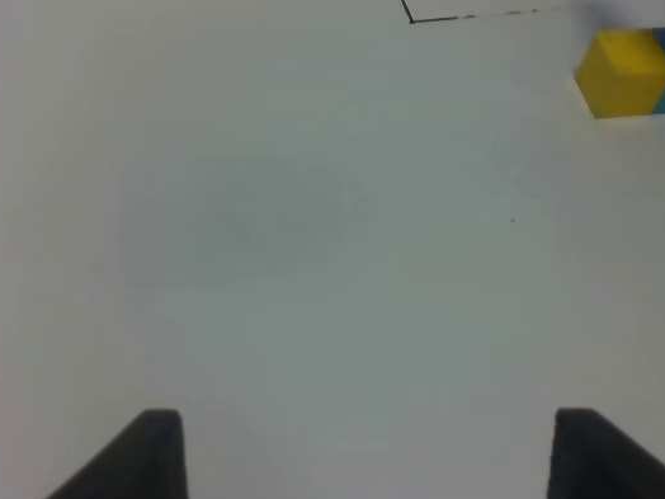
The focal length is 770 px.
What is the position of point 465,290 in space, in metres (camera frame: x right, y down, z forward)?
(0.069, 0.021, 0.403)

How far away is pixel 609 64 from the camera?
46.2 cm

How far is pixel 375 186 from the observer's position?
43.8 cm

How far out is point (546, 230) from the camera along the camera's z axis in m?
0.429

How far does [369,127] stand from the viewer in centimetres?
46.3

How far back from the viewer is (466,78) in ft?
1.618

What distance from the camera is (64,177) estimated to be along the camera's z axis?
426 millimetres

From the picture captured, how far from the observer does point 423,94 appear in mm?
482

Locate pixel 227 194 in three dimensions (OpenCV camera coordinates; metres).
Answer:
(-0.058, -0.030, 0.427)

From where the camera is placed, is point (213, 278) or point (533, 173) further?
point (533, 173)

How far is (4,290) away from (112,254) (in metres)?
0.053

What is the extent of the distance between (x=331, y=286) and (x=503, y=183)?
12.4 cm

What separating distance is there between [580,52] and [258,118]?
8.80 inches

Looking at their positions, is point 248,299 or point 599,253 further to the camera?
point 599,253

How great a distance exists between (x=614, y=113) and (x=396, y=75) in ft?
0.452

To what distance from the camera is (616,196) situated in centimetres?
44.6

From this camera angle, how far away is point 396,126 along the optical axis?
1.525 ft

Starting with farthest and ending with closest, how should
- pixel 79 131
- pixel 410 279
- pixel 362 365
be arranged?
1. pixel 79 131
2. pixel 410 279
3. pixel 362 365

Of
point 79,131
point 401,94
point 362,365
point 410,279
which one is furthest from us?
point 401,94

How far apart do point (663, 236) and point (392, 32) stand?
0.706ft

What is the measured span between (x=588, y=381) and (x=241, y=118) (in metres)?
0.243

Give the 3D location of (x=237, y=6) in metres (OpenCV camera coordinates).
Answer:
(-0.063, -0.161, 0.515)

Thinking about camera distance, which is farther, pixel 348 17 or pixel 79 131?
pixel 348 17
